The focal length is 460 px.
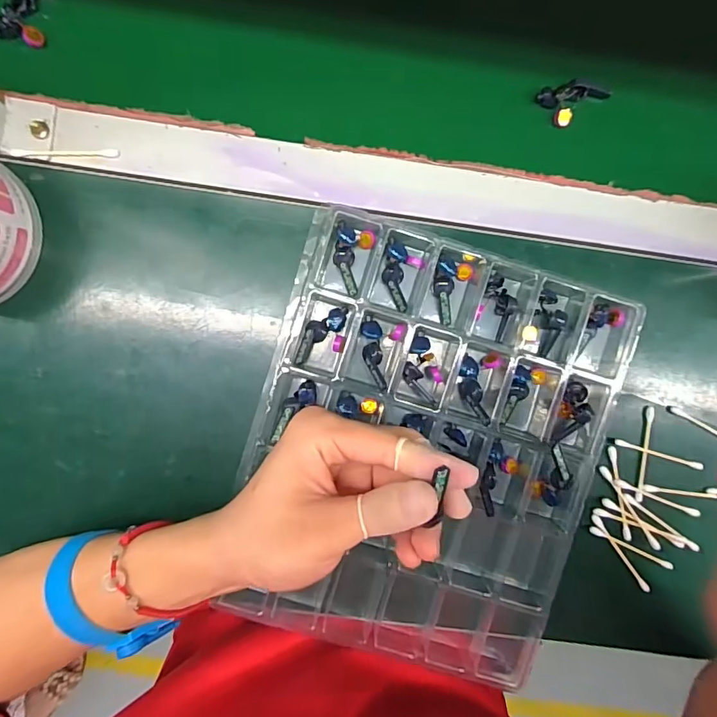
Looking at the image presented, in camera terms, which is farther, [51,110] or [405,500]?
[51,110]

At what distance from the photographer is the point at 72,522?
326 millimetres

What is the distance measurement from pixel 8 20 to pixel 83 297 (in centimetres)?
19.8

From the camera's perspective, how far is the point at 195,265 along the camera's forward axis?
331 mm

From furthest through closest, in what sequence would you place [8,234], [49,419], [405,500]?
[49,419] → [8,234] → [405,500]

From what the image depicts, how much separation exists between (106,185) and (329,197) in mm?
156

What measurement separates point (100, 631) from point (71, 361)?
0.175 metres

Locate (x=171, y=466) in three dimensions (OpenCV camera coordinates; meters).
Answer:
(-0.133, 0.077, 0.331)

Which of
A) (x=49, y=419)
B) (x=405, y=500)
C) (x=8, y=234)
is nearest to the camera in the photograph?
(x=405, y=500)

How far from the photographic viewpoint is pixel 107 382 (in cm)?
33.0

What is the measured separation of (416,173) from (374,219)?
5.4 cm

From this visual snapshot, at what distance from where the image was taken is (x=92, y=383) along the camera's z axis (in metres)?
0.329

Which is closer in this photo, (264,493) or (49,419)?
(264,493)

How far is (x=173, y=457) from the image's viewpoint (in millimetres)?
331

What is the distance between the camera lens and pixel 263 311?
333mm

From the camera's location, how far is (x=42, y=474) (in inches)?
12.84

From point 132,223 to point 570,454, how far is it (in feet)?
1.170

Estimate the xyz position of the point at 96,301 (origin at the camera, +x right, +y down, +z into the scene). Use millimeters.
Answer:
(-184, -40, 327)

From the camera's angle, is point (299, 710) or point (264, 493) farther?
point (299, 710)

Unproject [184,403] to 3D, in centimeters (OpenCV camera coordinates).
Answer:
(-12.5, 3.2, 33.3)

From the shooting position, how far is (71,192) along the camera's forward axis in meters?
0.324

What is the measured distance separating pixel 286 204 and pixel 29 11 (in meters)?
0.231

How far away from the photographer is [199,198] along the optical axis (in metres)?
0.331
